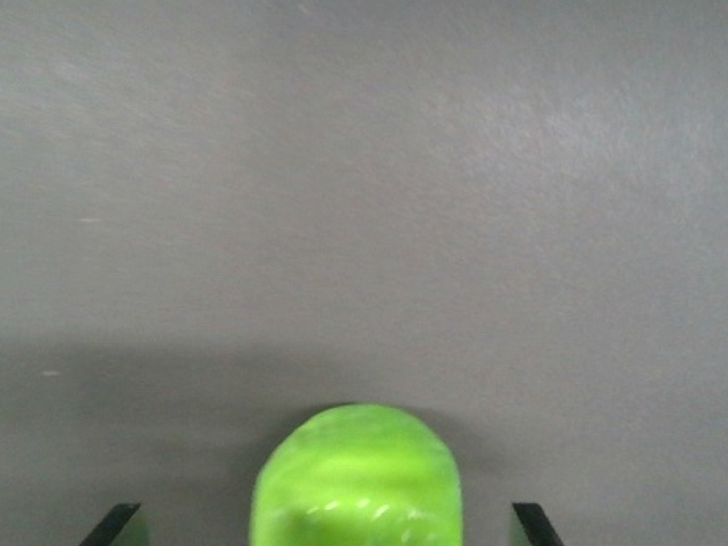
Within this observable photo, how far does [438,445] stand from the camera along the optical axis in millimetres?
196

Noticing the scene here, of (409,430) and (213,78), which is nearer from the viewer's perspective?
(409,430)

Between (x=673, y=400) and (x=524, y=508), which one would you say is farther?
(x=673, y=400)

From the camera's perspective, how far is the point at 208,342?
0.235 m

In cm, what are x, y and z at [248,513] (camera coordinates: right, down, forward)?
(-4.6, 9.5, 23.7)

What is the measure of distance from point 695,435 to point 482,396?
8.5 cm

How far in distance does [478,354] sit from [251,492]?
0.104 meters

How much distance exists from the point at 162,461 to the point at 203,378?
37 millimetres

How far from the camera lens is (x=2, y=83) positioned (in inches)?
9.10

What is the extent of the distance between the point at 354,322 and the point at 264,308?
0.115 ft

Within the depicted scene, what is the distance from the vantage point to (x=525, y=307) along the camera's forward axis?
235 millimetres

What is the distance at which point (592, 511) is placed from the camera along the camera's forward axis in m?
0.238

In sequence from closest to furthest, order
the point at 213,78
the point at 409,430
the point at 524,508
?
the point at 524,508 < the point at 409,430 < the point at 213,78

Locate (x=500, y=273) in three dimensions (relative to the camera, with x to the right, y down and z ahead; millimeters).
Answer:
(52, 1, 234)

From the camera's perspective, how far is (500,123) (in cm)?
23.3

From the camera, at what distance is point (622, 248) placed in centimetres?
23.4

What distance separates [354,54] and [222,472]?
0.167 metres

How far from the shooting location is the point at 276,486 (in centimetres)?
18.5

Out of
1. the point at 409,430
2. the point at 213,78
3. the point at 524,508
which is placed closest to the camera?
the point at 524,508

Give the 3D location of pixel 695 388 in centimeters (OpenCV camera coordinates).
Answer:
(12.9, 4.5, 23.7)

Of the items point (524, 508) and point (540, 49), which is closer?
point (524, 508)

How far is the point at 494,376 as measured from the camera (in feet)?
0.774

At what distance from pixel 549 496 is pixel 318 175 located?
0.505 ft
